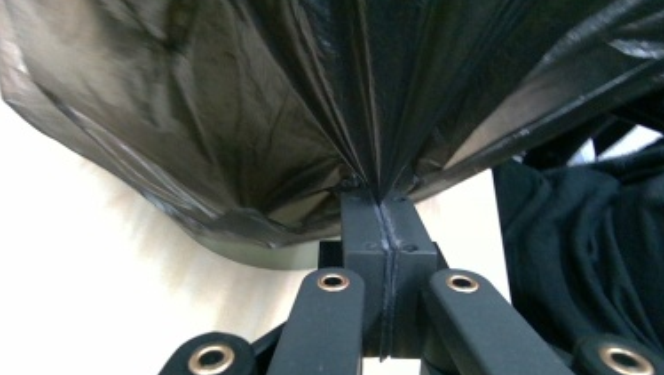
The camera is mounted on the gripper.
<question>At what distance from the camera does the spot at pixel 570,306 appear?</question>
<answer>12.9 inches.</answer>
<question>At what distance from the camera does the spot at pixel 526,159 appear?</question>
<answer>23.6 inches.</answer>
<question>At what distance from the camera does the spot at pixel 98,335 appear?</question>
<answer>6.9 inches.</answer>
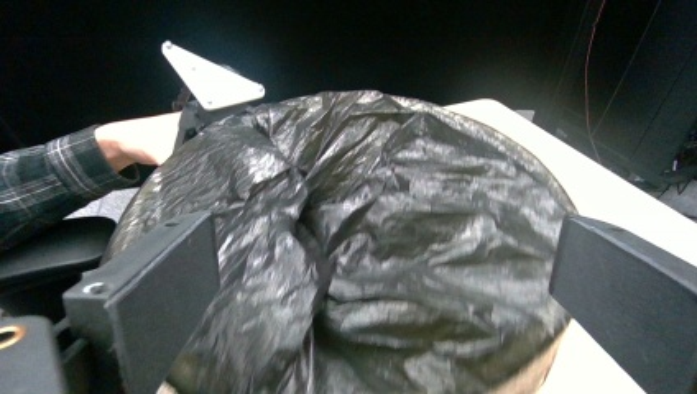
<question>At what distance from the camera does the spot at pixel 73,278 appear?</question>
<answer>17.8 inches.</answer>
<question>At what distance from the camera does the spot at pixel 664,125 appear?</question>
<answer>52.4 inches.</answer>
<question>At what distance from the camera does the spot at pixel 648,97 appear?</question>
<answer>52.5 inches.</answer>
